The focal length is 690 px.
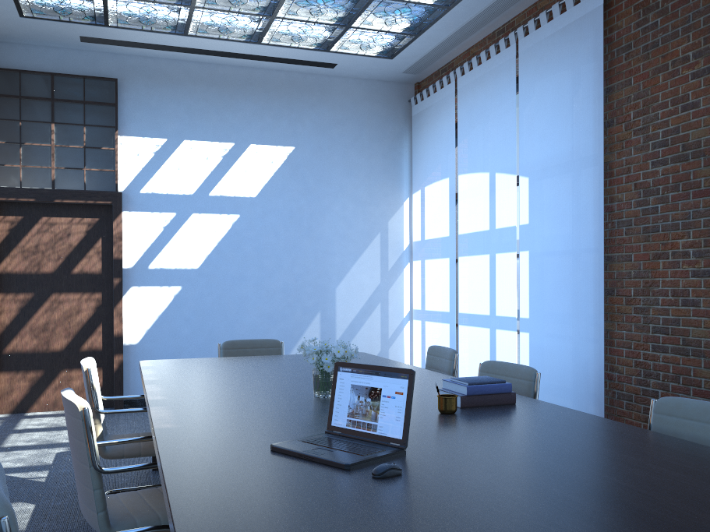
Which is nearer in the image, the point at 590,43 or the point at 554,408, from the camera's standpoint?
the point at 554,408

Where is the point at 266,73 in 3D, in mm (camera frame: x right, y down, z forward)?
(-1063, -2326, 8466)

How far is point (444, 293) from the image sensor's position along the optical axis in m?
8.00

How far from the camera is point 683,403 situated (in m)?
2.67

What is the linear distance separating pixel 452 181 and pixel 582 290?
104 inches

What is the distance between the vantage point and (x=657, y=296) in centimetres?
488

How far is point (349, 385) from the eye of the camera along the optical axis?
2513 mm

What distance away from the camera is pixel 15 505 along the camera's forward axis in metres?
4.35

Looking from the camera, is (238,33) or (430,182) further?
(430,182)

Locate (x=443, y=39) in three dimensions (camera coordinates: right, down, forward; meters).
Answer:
(0.95, -2.42, 7.43)

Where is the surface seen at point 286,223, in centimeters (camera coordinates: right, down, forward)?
(-84, -51, 848)

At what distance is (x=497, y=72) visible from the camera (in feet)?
22.6

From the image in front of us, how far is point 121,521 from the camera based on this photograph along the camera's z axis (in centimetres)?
285

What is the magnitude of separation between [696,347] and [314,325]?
4.89m

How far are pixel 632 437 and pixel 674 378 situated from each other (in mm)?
2507

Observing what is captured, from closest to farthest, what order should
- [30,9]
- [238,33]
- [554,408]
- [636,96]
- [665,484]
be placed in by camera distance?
[665,484]
[554,408]
[636,96]
[30,9]
[238,33]

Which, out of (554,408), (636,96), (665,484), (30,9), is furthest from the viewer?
(30,9)

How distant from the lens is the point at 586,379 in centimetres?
550

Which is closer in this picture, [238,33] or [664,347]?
[664,347]

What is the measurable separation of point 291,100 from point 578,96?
394 cm

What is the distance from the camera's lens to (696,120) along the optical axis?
457 cm

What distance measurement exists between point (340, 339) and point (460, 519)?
277 inches

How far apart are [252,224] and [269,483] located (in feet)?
21.5
